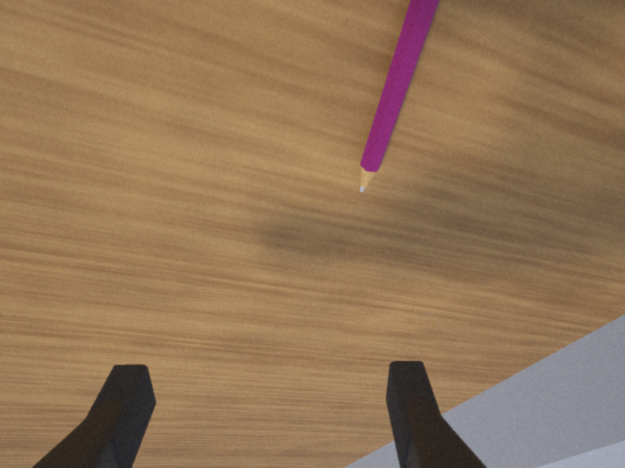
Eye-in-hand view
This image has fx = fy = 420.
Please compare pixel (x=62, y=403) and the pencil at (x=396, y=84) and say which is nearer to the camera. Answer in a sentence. The nearer to the camera, of pixel (x=62, y=403) and the pencil at (x=396, y=84), is the pencil at (x=396, y=84).
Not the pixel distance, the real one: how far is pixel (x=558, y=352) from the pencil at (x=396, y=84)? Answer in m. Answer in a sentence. The estimated distance from the pencil at (x=396, y=84) to pixel (x=558, y=352) is 2.554 m.
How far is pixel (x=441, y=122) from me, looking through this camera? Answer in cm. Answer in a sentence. Relative to the camera, pixel (x=441, y=122) sits at a depth of 14.7 cm.
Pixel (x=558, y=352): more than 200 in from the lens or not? No.
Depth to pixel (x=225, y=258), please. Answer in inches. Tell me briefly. Pixel (x=225, y=258) lies at roughly 7.8 in from the camera.
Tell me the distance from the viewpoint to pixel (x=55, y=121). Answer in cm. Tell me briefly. The camera is separated from pixel (x=55, y=121) by 13.5 cm.
